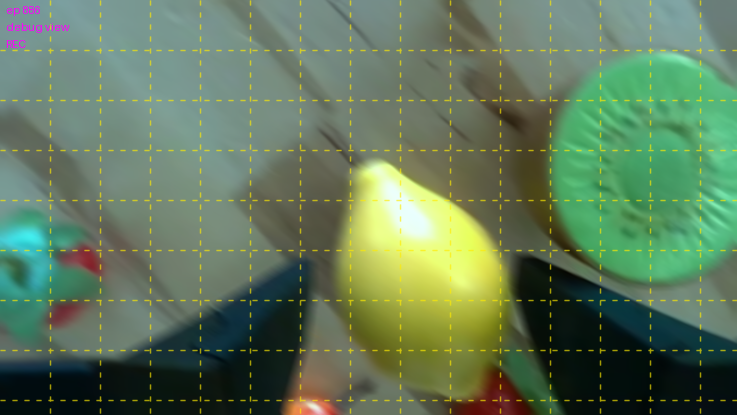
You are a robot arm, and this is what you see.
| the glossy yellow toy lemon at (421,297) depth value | 0.08 meters |
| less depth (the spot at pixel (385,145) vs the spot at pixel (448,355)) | the spot at pixel (448,355) |
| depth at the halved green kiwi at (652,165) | 0.08 meters |
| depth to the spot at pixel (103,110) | 0.12 meters |
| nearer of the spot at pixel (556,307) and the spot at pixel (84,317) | the spot at pixel (556,307) |
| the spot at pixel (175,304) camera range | 0.13 meters |
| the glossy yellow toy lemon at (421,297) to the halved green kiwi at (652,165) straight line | 0.05 meters |
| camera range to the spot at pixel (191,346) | 0.06 meters |
